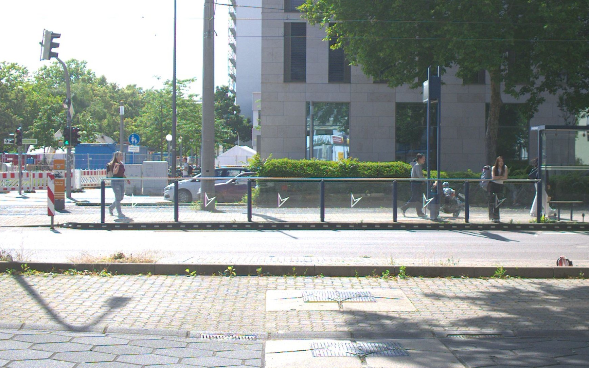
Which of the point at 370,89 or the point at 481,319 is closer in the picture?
the point at 481,319

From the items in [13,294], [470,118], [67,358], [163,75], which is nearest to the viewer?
[67,358]

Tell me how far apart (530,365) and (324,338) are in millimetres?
2071

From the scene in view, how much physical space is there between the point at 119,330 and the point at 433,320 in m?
3.10

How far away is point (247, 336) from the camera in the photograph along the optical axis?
35.0 feet

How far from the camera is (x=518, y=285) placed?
14109 millimetres

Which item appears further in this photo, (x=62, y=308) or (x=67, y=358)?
(x=62, y=308)

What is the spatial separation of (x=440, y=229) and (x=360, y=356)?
747 inches

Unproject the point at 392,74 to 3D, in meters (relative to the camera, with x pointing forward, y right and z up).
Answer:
(65.13, 5.50, 6.09)

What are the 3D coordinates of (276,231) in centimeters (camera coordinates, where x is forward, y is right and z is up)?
(2782, -44, -112)

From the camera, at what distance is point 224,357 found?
9.76m

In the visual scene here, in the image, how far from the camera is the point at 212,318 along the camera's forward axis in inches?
458

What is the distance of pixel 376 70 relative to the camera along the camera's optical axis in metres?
53.8

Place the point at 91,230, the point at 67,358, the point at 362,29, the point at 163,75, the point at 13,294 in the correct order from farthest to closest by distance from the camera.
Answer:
the point at 163,75 > the point at 362,29 > the point at 91,230 > the point at 13,294 > the point at 67,358

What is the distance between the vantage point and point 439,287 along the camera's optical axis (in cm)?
1391

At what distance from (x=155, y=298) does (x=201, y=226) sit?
1547cm

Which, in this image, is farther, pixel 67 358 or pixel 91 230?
pixel 91 230

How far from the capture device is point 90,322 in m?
11.2

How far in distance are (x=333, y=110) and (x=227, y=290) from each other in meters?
52.1

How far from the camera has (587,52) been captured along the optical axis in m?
49.0

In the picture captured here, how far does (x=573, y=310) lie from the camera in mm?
12185

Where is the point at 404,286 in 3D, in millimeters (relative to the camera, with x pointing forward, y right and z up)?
(13910, 1309, -1214)

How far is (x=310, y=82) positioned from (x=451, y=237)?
39.2 meters
